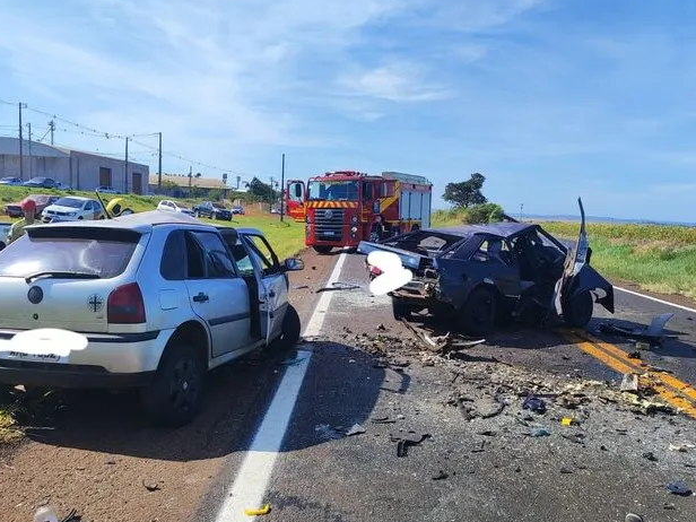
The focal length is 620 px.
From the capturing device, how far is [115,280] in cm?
455

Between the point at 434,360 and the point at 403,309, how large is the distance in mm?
2452

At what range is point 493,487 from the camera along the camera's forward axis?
3.92 m

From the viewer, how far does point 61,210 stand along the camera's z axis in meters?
27.9

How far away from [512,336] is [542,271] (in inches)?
56.4

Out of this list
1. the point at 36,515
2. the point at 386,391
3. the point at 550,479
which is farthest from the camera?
the point at 386,391

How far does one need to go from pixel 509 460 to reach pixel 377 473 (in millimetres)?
984

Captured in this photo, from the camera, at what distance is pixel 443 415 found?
534cm

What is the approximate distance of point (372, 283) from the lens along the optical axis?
30.2 ft

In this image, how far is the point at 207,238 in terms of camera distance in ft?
19.4

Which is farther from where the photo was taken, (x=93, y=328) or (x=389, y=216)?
(x=389, y=216)

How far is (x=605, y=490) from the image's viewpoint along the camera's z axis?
391cm

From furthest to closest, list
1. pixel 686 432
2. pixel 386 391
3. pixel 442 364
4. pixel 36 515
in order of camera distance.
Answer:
1. pixel 442 364
2. pixel 386 391
3. pixel 686 432
4. pixel 36 515

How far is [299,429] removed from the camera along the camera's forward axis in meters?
4.83

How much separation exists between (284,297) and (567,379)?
3.27 m

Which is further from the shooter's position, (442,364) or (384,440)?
(442,364)

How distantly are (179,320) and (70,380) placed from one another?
88 cm

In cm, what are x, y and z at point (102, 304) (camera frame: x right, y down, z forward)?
(-176, 31, 447)

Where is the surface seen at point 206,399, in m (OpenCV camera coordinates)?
(-1.27, 1.24, 5.58)

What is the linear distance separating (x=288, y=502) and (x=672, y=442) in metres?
3.11

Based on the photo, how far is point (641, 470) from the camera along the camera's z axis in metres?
4.25

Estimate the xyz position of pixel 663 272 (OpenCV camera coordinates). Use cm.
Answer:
(997, 38, 1958)

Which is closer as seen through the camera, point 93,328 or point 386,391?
point 93,328
